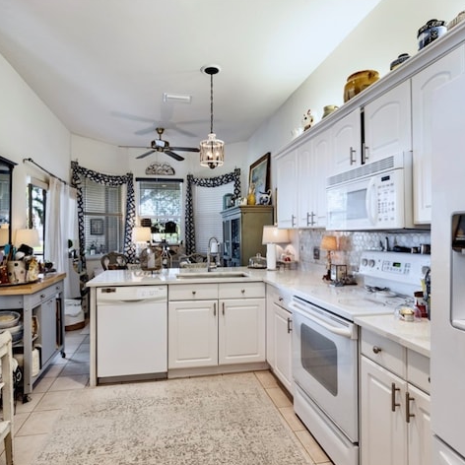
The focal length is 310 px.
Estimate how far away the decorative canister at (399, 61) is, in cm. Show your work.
Opposite edges: (389, 68), (409, 54)
Real size ≈ 13.7 cm
Size in the image = sqrt((409 - 389)^2 + (68 - 54)^2) = 24 px
Depth = focal length * real size / size in the image = 310 * 13.7 / 24 = 177.0 cm
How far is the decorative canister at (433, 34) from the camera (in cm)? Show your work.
Opposite edges: (417, 40), (445, 21)
Real size ≈ 16.7 cm
Size in the image = sqrt((445 - 417)^2 + (40 - 21)^2) = 34 px
Depth = focal length * real size / size in the image = 310 * 16.7 / 34 = 152.3 cm
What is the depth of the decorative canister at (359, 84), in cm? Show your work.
Opposite edges: (343, 97), (378, 72)
Real size ≈ 29.5 cm
Size in the image = sqrt((378 - 343)^2 + (97 - 72)^2) = 43 px
Depth = focal length * real size / size in the image = 310 * 29.5 / 43 = 212.7 cm
